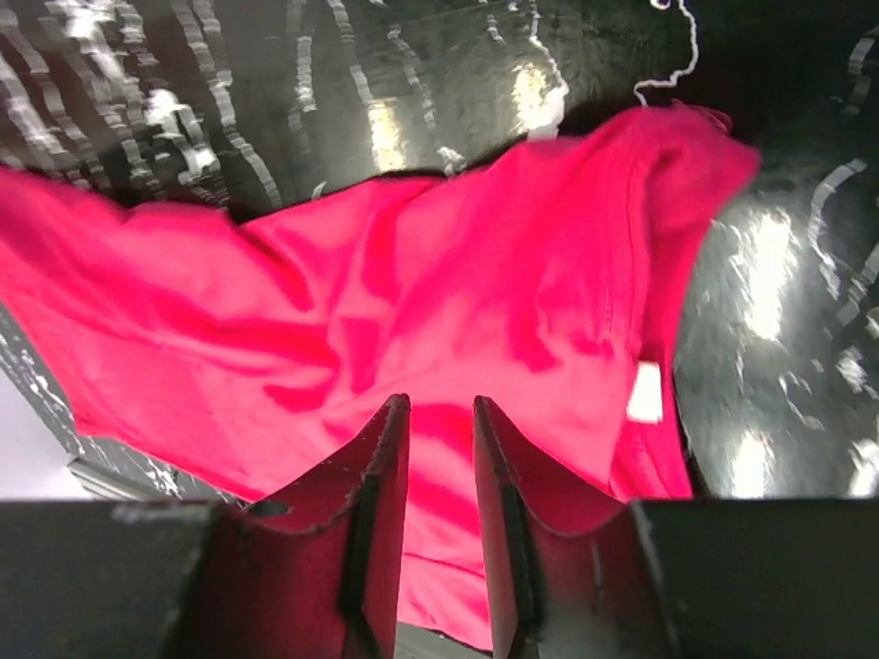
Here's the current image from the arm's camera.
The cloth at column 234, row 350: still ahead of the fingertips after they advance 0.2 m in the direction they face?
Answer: Nope.
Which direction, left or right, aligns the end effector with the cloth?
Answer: Left.
